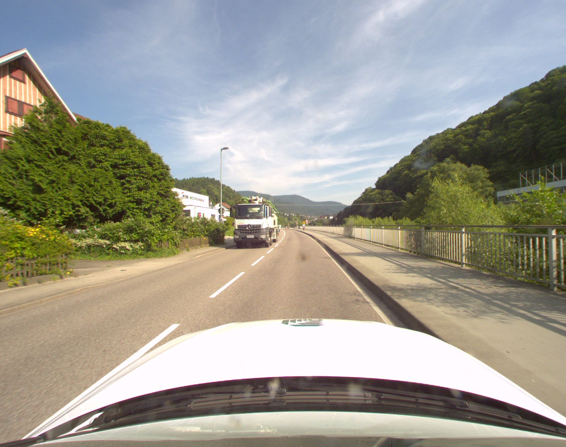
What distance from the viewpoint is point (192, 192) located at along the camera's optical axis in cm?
4494

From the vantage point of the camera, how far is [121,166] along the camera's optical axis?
16.8 m

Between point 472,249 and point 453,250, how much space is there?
0.86 meters

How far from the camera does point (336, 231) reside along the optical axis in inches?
1236

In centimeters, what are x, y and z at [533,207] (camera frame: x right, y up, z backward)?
(553, 36, -517)

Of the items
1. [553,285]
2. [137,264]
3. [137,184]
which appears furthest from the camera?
[137,184]

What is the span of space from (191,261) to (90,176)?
823 centimetres

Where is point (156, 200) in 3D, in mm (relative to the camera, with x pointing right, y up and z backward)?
(-8742, 1549, -18086)

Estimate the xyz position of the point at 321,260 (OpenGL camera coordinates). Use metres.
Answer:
(1.69, -1.57, -10.66)

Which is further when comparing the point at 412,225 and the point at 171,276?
the point at 412,225

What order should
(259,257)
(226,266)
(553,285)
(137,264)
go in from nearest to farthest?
(553,285) → (226,266) → (137,264) → (259,257)

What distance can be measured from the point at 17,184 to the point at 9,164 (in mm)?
1662

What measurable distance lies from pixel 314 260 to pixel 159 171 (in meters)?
14.0

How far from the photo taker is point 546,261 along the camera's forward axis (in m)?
4.90

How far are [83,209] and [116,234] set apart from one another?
290 centimetres

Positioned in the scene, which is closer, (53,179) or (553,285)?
(553,285)

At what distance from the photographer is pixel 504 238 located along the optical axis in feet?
17.9

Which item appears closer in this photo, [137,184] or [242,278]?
[242,278]

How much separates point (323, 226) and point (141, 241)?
3351 centimetres

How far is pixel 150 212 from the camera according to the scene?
18.0 meters

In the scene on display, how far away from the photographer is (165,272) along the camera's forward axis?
898cm

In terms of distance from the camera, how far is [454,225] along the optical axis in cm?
860

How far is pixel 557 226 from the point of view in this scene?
418 centimetres
